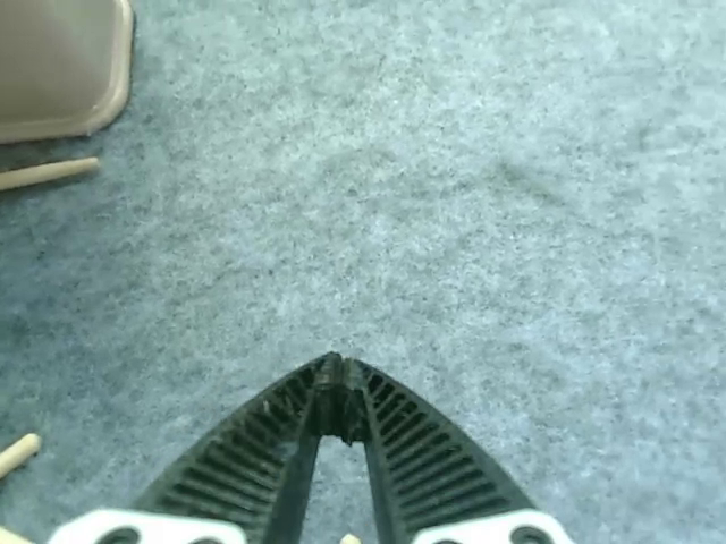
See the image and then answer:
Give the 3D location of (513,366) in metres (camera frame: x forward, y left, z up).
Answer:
(0.153, -0.041, -0.028)

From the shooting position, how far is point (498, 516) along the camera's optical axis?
3.04 inches

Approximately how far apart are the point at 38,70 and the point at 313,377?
0.452 ft

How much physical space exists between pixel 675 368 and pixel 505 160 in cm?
8.5

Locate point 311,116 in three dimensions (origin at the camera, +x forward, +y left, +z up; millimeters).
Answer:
(189, 24, 58)

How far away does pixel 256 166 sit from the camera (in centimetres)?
18.0

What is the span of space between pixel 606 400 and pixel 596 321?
2.4cm

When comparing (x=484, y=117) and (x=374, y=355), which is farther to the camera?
(x=484, y=117)

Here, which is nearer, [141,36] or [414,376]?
[414,376]

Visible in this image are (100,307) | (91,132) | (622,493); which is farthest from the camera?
(91,132)

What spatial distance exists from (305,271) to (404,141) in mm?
60

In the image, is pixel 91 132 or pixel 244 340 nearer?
pixel 244 340

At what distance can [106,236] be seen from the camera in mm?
170

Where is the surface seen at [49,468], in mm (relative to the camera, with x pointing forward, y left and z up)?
(144, 92, -55)

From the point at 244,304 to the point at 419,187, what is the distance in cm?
7.0

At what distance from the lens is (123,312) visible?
6.27 inches

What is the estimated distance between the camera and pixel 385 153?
18.2cm

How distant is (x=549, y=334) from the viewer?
15.6 centimetres

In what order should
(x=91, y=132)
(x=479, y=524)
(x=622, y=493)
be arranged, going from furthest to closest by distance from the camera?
(x=91, y=132) → (x=622, y=493) → (x=479, y=524)

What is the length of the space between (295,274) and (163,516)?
97 millimetres

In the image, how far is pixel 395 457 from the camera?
0.092 m

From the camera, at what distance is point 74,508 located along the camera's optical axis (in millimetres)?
140

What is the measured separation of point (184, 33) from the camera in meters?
0.206
